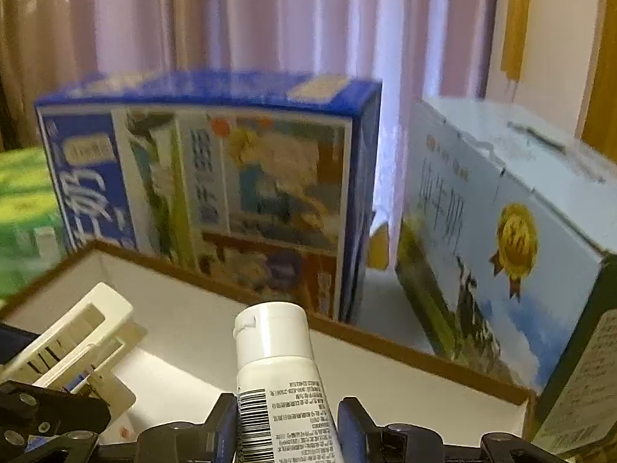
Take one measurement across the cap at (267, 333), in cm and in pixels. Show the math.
True size ≈ 2.4 cm
Edge pixels: (234, 338), (308, 328)
Size in pixels = √((308 − 234)² + (338 − 328)²) = 75 px
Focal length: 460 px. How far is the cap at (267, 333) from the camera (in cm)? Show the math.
Depth = focal length × true size / size in pixels = 460 × 2.4 / 75 = 14.7 cm
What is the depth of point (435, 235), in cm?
38.5
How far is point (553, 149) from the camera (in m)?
0.285
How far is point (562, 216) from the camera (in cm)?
20.8
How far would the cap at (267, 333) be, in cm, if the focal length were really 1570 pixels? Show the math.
Depth = focal length × true size / size in pixels = 1570 × 2.4 / 75 = 50.2 cm
